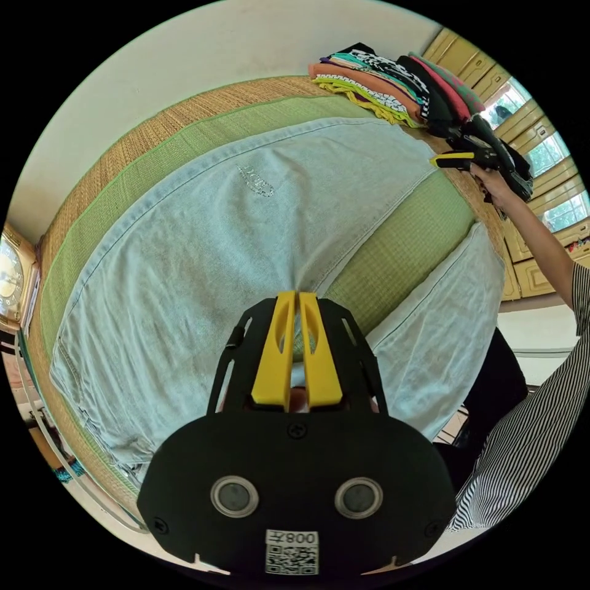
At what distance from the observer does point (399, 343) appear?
0.22 m

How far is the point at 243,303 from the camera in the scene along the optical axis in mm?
197

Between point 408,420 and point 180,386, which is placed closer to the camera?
point 180,386

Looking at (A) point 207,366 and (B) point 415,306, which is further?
(B) point 415,306

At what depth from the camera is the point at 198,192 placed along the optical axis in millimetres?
203

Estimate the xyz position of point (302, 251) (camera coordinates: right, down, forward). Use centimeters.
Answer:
(0.7, -6.2, 21.7)

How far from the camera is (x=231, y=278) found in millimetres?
199

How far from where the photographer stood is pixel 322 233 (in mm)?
225

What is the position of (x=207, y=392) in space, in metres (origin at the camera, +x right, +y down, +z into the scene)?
(-0.095, 0.098, 0.154)

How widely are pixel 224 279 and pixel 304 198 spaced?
0.528 feet

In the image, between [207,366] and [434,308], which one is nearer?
[207,366]

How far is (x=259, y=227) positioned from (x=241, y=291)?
87 mm

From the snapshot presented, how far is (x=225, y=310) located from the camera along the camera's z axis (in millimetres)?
193

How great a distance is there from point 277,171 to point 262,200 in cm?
6.3

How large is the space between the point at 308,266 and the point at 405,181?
30.4cm

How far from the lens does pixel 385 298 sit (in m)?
0.23

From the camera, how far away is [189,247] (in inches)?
7.67

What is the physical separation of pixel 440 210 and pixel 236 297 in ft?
1.53

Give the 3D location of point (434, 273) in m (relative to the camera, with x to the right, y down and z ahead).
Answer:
(0.242, -0.047, 0.246)

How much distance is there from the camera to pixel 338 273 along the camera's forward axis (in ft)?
0.74

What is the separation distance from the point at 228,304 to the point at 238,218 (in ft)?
0.38
